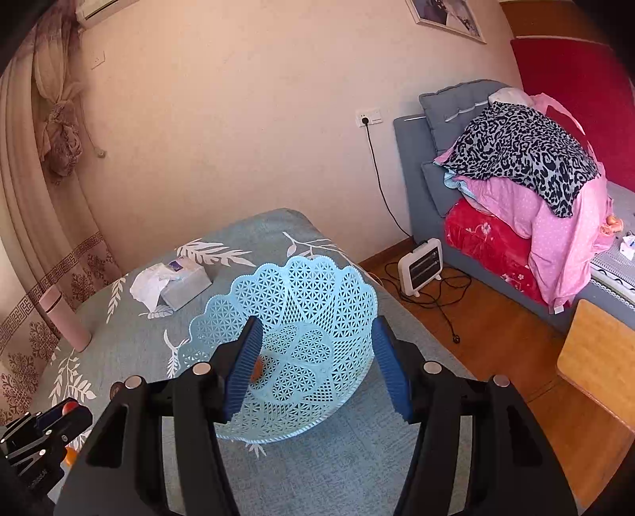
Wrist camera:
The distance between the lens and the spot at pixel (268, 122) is 102 centimetres.
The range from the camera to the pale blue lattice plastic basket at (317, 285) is 28 centimetres.
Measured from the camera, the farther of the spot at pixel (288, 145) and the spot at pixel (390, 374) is the spot at pixel (288, 145).
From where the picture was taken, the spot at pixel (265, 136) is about 105 centimetres away.
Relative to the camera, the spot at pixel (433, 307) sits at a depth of 114 centimetres.
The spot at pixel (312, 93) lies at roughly 103 centimetres from the camera.
